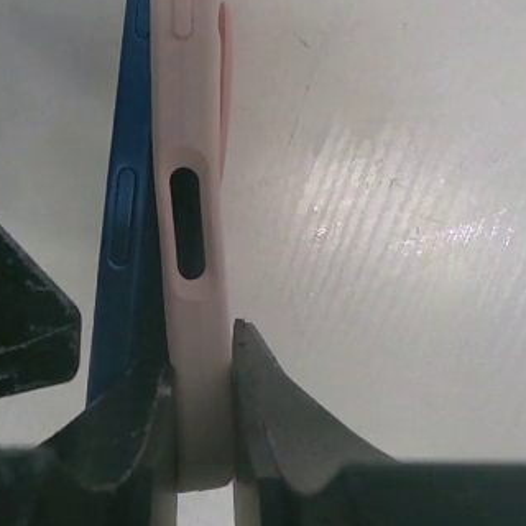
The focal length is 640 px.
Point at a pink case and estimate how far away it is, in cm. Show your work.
Location: (188, 15)
Edge pixels: (156, 175), (221, 173)
Apparent size = sqrt((221 - 156)**2 + (175 - 173)**2) = 65 px
Real size ~ 1.1 cm
Distance = focal length * real size / apparent size = 640 * 1.1 / 65 = 10.8 cm
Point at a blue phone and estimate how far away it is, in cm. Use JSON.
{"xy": [130, 303], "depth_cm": 11.4}
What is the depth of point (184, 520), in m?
0.213
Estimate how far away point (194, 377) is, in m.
0.111
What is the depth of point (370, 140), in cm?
19.1
